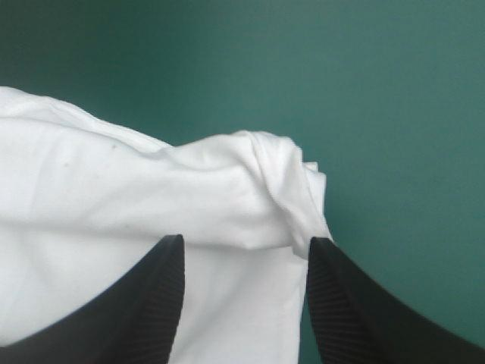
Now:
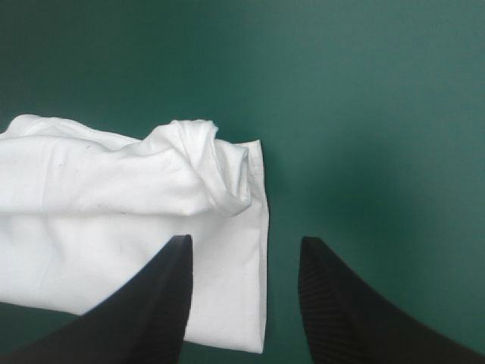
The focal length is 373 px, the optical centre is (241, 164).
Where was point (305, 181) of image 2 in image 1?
[360, 213]
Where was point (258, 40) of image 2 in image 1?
[325, 45]
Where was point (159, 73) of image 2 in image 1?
[194, 62]
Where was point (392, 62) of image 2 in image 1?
[474, 96]
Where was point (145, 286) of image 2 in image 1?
on the gripper
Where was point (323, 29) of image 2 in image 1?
[402, 45]
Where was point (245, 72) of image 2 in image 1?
[303, 78]
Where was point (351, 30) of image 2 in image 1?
[434, 53]
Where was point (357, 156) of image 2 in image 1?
[423, 193]
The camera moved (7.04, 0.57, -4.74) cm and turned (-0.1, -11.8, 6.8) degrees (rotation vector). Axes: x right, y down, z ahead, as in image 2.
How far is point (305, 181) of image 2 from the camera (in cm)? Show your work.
Match in image 1: (360, 213)
Lens distortion: small
Without the rotation = (360, 213) rotated by (0.1, 11.8, -6.8) degrees = (457, 196)
Disparity in x = 457 - 305 = 152 px
Pixels from centre = 457 - 241 = 216 px
Depth = (focal length × move right - pixels from centre × move ahead) / disparity = (373 × 7.04 - 216 × (-4.74)) / 152 = (2625.92 - (-1023.84)) / 152 = 3649.76 / 152 = 24.0 cm
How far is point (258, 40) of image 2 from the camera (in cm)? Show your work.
Match in image 1: (325, 45)
Lens distortion: small
Without the rotation = (325, 45) rotated by (0.1, 11.8, -6.8) degrees = (394, 22)
Disparity in x = 394 - 258 = 136 px
Pixels from centre = 394 - 241 = 153 px
Depth = (focal length × move right - pixels from centre × move ahead) / disparity = (373 × 7.04 - 153 × (-4.74)) / 136 = (2625.92 - (-725.22)) / 136 = 3351.14 / 136 = 24.6 cm
